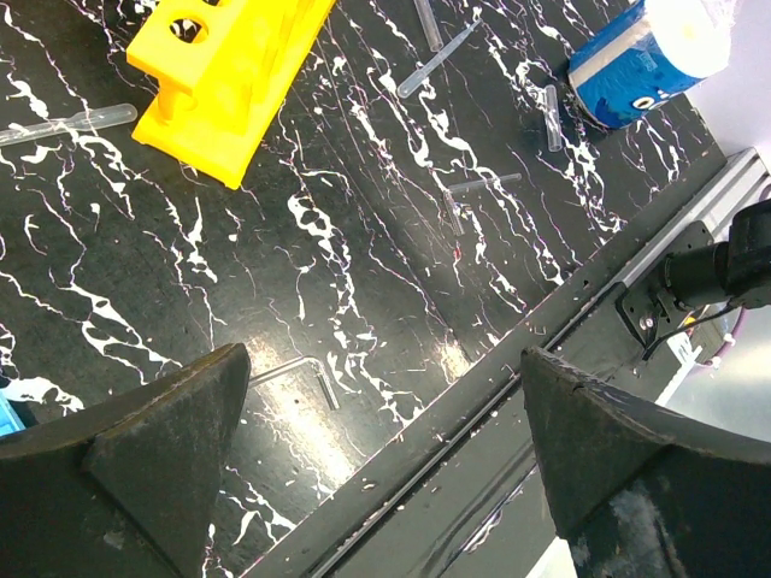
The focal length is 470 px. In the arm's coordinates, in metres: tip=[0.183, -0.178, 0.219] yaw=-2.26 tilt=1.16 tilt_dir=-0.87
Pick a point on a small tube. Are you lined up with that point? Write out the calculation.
Small tube: pixel (431, 27)
Spot straight below the gripper: (265, 387)
Error right in the image ≈ 0.132 m
Error up in the image ≈ 0.357 m
Image right, in the arm's axes = (cos(yaw), sin(yaw)) = (cos(-2.26), sin(-2.26)) = (-0.636, -0.772)
Image up, in the arm's axes = (-sin(yaw), cos(yaw)) = (0.772, -0.636)
Move = error right * image right + error up * image up = 0.132 * (-0.636, -0.772) + 0.357 * (0.772, -0.636) = (0.192, -0.329) m
New position = tip + move = (0.183, -0.178) + (0.192, -0.329) = (0.375, -0.507) m
Distance to move = sqrt(0.192^2 + (-0.329)^2) = 0.381 m
Lined up (within 0.02 m)? 0.381 >= 0.02, so no
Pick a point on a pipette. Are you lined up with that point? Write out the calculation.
Pipette: pixel (407, 87)
Spot straight below the gripper: (265, 387)
Error right in the image ≈ 0.105 m
Error up in the image ≈ 0.275 m
Image right, in the arm's axes = (cos(yaw), sin(yaw)) = (cos(-2.26), sin(-2.26)) = (-0.636, -0.772)
Image up, in the arm's axes = (-sin(yaw), cos(yaw)) = (0.772, -0.636)
Move = error right * image right + error up * image up = 0.105 * (-0.636, -0.772) + 0.275 * (0.772, -0.636) = (0.146, -0.256) m
New position = tip + move = (0.183, -0.178) + (0.146, -0.256) = (0.329, -0.434) m
Distance to move = sqrt(0.146^2 + (-0.256)^2) = 0.295 m
Lined up (within 0.02 m)? 0.295 >= 0.02, so no
